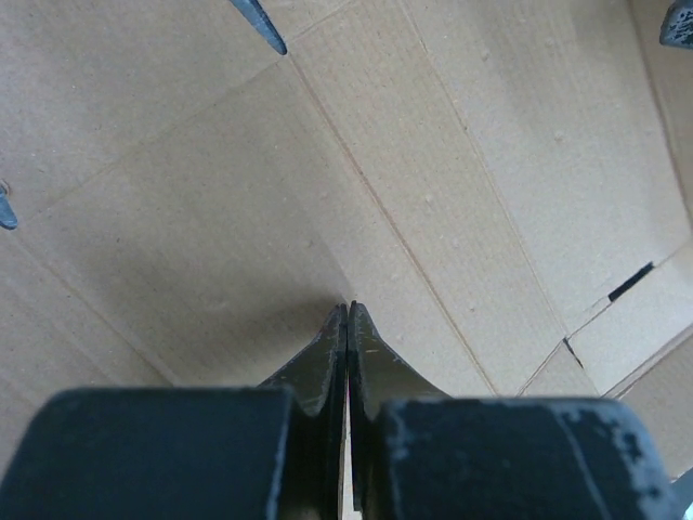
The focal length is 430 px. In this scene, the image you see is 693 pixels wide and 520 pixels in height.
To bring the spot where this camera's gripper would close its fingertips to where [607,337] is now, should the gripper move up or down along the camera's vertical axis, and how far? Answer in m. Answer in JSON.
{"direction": "down", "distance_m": 0.019}

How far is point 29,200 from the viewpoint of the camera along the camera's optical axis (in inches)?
4.30

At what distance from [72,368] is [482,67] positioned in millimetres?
171

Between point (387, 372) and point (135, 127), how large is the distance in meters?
0.095

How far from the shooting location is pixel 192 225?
0.415ft

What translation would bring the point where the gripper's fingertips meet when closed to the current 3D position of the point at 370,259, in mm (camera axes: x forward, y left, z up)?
(4, -9, 20)

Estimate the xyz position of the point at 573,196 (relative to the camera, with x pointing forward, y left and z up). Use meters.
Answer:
(0.187, -0.098, 0.029)

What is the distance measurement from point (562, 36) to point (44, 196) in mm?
191

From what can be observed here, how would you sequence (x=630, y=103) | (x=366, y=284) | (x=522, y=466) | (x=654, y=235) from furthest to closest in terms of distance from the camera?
(x=654, y=235) → (x=630, y=103) → (x=366, y=284) → (x=522, y=466)

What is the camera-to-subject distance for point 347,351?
0.113 meters

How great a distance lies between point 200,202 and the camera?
12.7cm

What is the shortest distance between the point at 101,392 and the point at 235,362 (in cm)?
10.8

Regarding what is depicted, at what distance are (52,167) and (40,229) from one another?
1.7cm

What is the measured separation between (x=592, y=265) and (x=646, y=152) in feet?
0.194

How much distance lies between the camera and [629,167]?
19.6cm

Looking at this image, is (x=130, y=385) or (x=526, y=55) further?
(x=526, y=55)

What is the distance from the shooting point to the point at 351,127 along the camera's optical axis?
0.471 feet

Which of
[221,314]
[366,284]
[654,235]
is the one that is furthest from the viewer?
[654,235]

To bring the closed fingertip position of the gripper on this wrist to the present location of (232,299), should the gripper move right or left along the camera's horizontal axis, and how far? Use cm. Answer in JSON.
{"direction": "left", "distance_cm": 3.6}

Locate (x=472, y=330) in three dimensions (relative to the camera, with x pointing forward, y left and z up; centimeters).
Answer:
(17.8, -5.0, -2.9)

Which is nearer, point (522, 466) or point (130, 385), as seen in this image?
point (522, 466)

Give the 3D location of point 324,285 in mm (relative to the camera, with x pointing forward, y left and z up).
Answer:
(148, 10, -8)

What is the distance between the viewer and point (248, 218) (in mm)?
133

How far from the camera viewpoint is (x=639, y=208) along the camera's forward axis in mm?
203

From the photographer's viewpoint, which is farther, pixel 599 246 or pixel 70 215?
pixel 599 246

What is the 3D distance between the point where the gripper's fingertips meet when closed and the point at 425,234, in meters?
0.044

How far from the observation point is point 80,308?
0.117 meters
